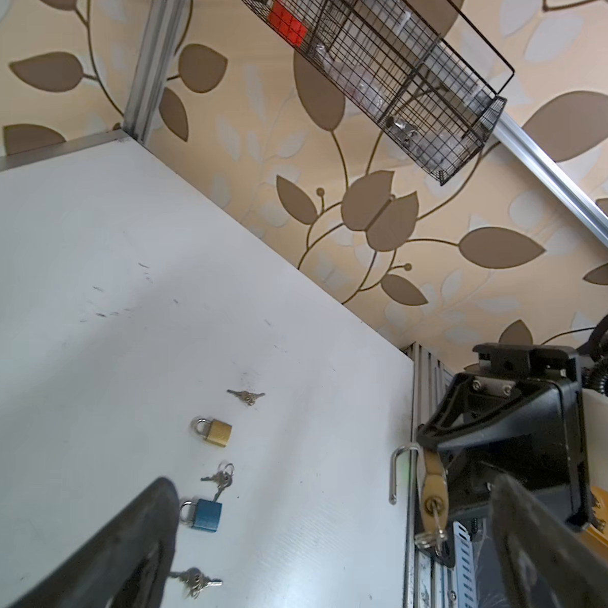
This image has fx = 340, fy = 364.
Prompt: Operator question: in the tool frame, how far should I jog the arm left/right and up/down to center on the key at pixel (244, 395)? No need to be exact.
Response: Left 0.12 metres, down 0.22 metres

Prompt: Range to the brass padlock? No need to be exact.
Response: 0.39 metres

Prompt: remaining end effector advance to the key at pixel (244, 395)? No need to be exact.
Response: 0.30 metres

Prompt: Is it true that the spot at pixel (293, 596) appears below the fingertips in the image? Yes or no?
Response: Yes

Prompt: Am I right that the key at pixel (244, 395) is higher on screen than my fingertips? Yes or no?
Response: Yes

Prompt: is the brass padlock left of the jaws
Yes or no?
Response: Yes

